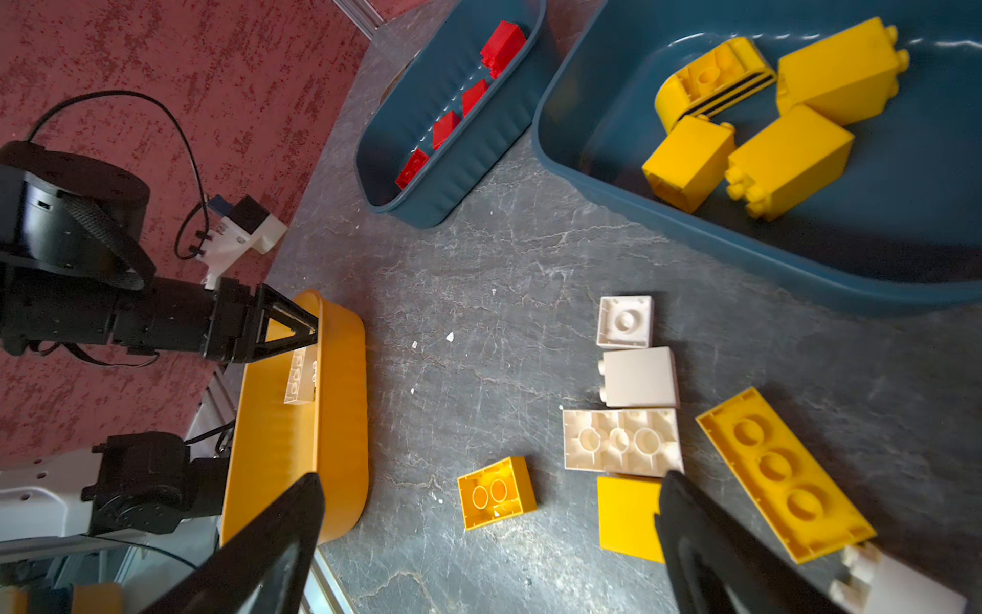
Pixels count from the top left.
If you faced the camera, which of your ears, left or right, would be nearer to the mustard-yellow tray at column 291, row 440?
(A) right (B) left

A

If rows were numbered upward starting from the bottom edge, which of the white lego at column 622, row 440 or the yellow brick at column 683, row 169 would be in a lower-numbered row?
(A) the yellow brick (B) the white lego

B

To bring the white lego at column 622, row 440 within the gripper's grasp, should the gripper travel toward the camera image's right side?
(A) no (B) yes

B

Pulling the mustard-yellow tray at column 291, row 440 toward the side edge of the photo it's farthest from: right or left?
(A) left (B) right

B

